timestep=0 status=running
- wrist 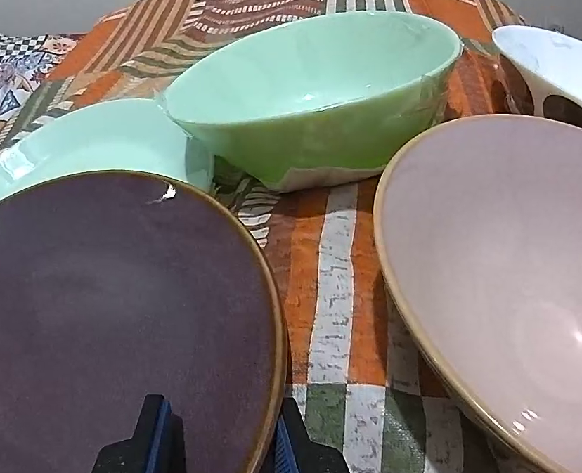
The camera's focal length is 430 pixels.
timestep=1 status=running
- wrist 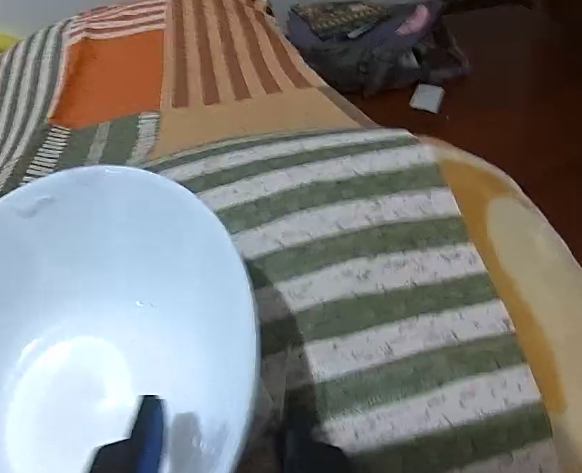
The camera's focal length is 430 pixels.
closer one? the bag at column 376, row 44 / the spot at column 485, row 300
The spot at column 485, row 300

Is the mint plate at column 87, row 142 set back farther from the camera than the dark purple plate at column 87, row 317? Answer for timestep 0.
Yes

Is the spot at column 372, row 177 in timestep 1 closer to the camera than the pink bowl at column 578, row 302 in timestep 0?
No

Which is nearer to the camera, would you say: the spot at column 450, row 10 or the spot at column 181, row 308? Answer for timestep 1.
The spot at column 181, row 308

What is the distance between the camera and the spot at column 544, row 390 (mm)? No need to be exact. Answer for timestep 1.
134 mm

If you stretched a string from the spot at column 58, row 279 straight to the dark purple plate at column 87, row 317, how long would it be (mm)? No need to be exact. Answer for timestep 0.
23 mm

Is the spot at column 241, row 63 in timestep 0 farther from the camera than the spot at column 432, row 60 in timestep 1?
No

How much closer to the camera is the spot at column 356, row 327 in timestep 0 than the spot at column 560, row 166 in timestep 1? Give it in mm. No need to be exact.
875 mm

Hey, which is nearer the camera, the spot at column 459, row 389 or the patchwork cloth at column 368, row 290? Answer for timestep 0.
The spot at column 459, row 389

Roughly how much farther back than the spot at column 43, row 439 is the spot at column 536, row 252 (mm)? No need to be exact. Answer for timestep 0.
41 mm

